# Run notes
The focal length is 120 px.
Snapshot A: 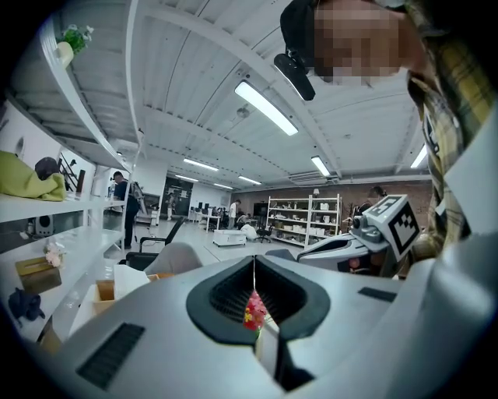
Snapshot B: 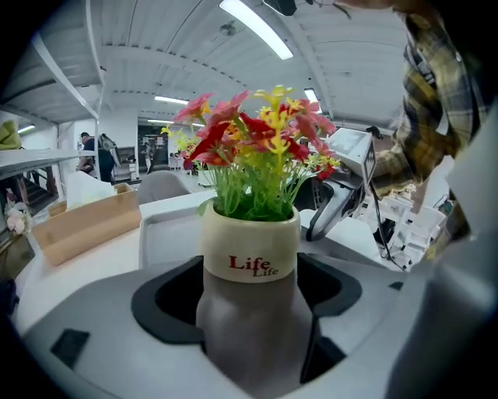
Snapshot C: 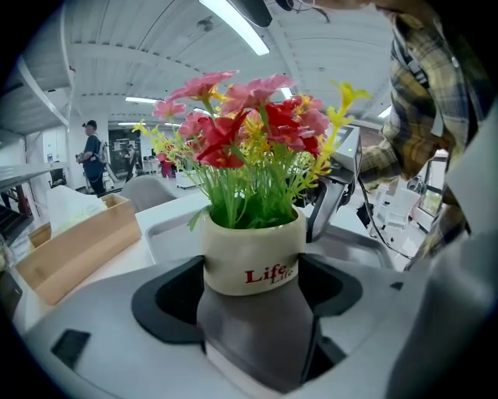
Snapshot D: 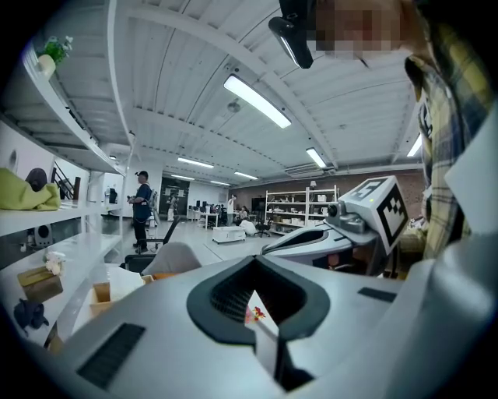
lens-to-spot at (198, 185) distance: 17.5 ft
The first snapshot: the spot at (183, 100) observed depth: 5.4 ft
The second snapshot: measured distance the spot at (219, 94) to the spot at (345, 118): 14.1 ft
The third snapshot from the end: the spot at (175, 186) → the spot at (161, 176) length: 0.4 ft
